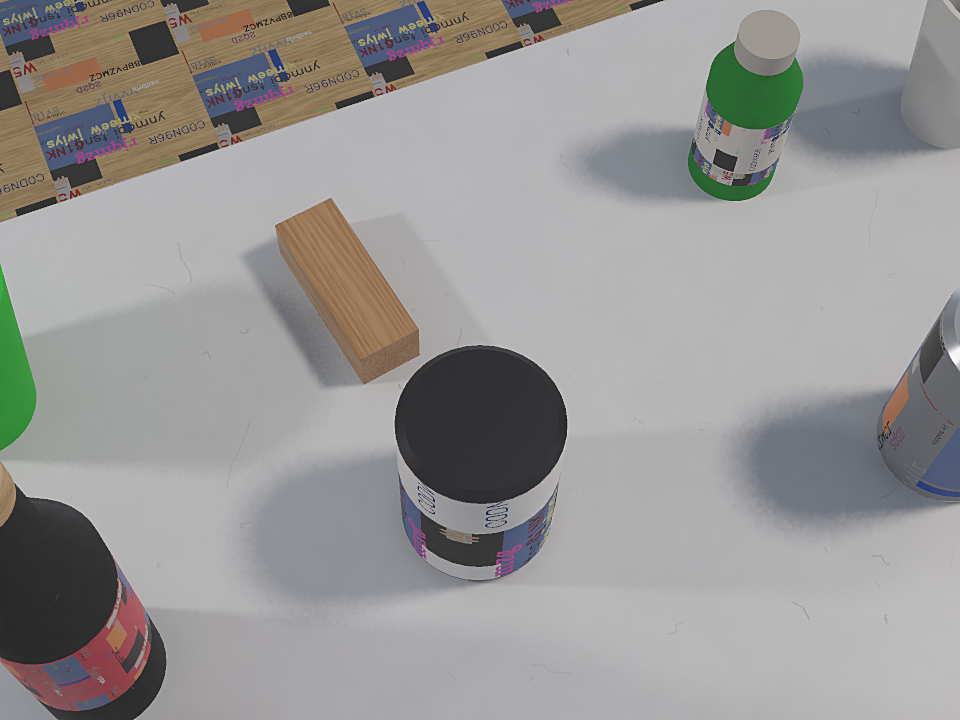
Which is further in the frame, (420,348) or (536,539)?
(420,348)

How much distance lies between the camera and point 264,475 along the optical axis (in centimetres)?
74.8

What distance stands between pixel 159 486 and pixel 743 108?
0.344 meters

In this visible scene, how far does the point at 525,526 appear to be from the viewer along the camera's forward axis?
673 millimetres

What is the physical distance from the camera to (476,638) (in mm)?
713

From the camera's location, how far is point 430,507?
65.4 centimetres

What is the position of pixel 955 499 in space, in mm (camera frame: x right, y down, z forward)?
(233, 68, 741)

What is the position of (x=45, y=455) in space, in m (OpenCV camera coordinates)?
(-0.216, 0.047, 0.751)

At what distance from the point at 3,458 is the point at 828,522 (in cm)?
40.8

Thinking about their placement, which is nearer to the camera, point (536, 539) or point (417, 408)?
point (417, 408)

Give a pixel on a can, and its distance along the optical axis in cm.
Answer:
(479, 460), 63.4 cm

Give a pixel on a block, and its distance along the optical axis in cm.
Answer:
(348, 291), 76.2 cm

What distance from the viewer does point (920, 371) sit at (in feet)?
2.254

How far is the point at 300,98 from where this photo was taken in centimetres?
193.1

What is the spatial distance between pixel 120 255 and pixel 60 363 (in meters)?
0.068

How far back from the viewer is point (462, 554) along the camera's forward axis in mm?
690

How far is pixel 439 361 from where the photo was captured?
655 millimetres

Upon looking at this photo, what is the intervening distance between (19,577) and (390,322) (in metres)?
0.263

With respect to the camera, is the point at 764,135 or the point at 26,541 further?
the point at 764,135
